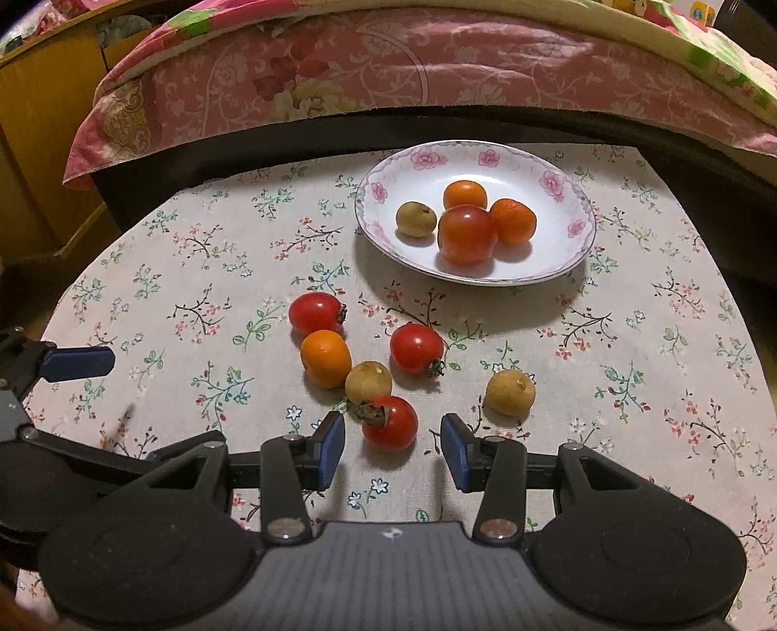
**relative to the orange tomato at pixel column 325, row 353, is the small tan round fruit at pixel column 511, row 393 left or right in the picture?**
right

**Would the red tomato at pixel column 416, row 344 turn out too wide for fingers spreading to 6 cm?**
Nope

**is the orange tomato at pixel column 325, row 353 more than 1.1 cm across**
Yep

